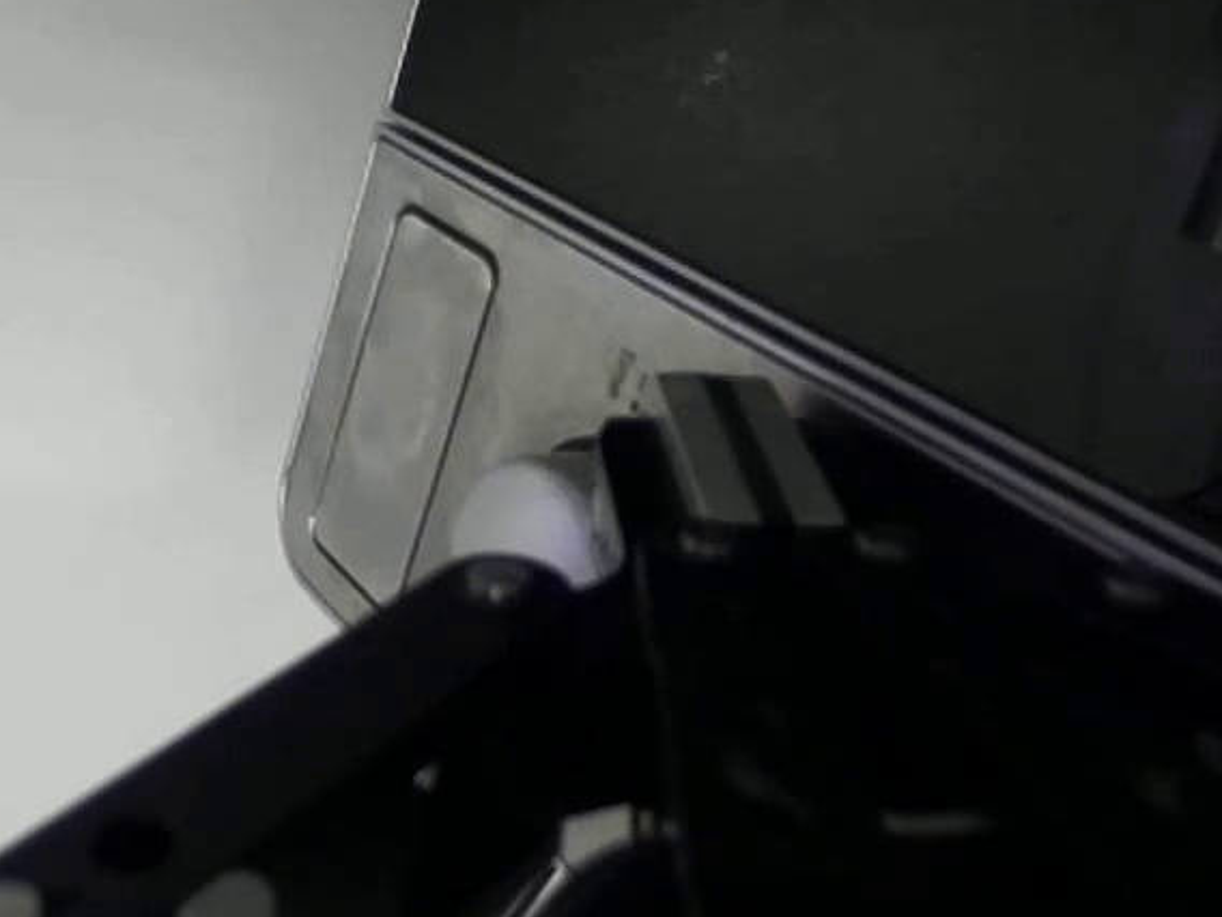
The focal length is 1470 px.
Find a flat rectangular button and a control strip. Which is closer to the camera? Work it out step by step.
Flat rectangular button: at (403, 397), depth ~ 22.9 cm
Control strip: at (553, 306), depth ~ 20.3 cm
Depths: 20.3 < 22.9
Closer to the camera: control strip
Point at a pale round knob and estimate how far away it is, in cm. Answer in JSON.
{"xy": [517, 515], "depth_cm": 18.9}
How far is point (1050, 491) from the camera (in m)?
0.14
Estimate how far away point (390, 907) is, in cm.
10.4
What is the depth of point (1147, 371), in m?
0.14
